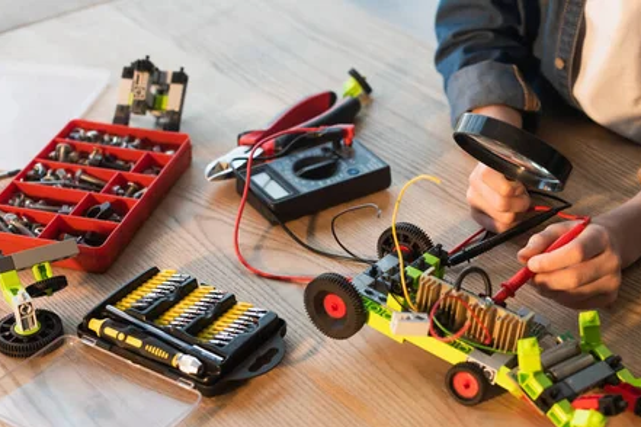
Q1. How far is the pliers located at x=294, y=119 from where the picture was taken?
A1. ~118.8 centimeters

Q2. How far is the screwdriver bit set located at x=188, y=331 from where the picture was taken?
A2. ~95.7 centimeters

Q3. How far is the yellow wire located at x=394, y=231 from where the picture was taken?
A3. ~98.6 centimeters

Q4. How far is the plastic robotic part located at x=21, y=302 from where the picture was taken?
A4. ~94.7 centimeters

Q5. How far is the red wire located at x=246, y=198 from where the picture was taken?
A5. ~110.2 centimeters

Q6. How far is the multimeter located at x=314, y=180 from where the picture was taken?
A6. ~110.8 centimeters

